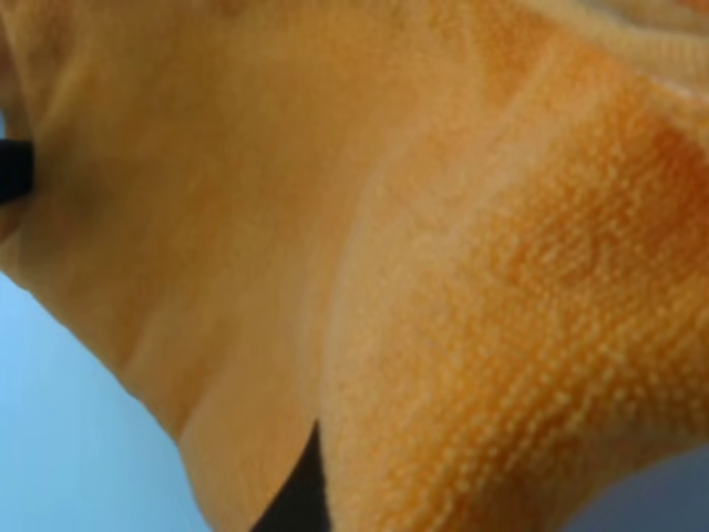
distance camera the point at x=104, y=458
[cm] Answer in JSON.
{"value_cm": 27.2}
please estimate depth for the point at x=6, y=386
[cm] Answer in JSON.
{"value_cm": 30.2}
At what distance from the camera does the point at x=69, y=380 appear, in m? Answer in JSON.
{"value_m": 0.280}
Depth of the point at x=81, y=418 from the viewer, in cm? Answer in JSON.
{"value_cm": 27.8}
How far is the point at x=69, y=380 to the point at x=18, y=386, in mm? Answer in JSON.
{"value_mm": 35}
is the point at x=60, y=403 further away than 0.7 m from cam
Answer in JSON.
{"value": false}
